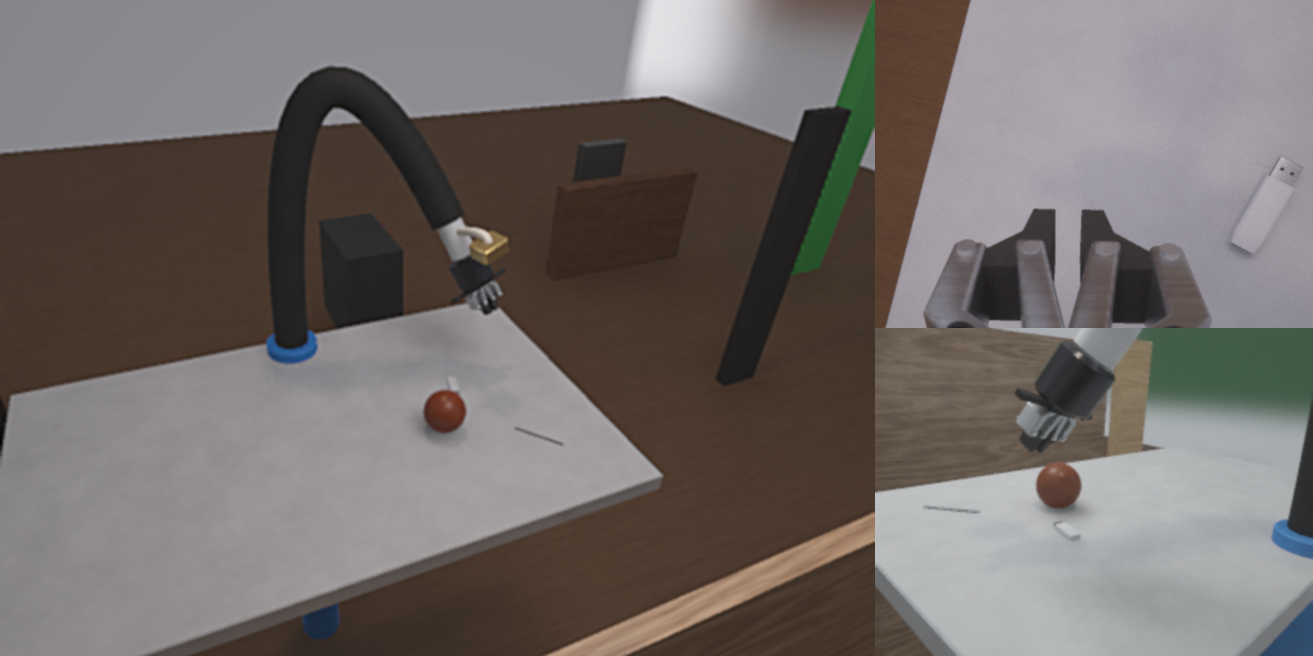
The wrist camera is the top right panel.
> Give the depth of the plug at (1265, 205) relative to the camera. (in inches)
8.5 in
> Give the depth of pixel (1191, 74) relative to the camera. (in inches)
9.3 in
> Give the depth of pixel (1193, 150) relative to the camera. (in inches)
9.2 in
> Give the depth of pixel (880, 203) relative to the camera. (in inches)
46.5 in
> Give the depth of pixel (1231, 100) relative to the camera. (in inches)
9.2 in
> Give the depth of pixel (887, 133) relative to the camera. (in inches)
47.0 in
